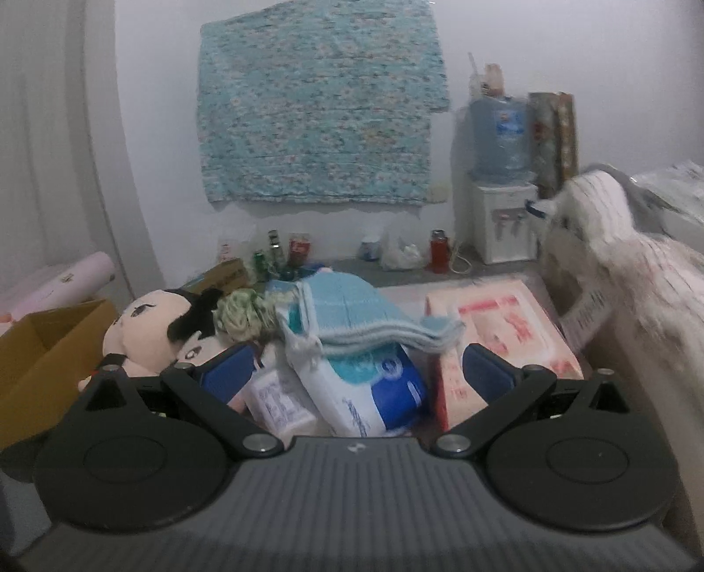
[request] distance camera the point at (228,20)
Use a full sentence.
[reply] The estimated depth of the point at (228,20) from the camera is 136.6 cm.
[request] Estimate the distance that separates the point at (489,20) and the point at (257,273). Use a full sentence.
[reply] The distance from the point at (489,20) to the point at (257,273) is 181.3 cm.
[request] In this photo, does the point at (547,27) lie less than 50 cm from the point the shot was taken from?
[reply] No
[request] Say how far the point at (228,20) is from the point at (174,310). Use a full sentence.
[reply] In the real scene, the point at (228,20) and the point at (174,310) are separated by 189.4 cm, point to point.
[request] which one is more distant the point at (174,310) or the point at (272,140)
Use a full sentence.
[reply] Of the point at (174,310) and the point at (272,140), the camera is farther from the point at (272,140).
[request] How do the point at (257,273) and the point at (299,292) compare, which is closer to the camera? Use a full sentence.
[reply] Between the point at (257,273) and the point at (299,292), the one that comes first in depth is the point at (299,292).
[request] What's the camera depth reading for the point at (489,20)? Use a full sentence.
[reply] Seen from the camera, the point at (489,20) lies at a depth of 118.7 cm.
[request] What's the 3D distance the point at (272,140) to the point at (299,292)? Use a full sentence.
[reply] The distance from the point at (272,140) to the point at (299,292) is 157.7 cm.
